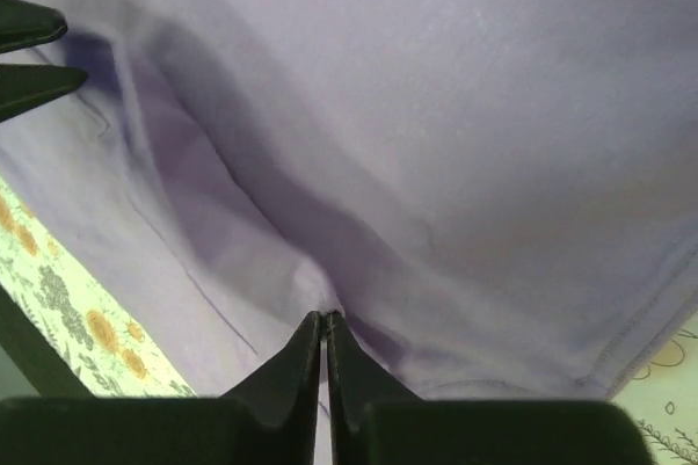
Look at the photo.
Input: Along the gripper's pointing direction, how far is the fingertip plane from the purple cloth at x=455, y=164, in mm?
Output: The purple cloth at x=455, y=164 is 45 mm ahead.
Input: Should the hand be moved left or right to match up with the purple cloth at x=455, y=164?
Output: My answer: right.
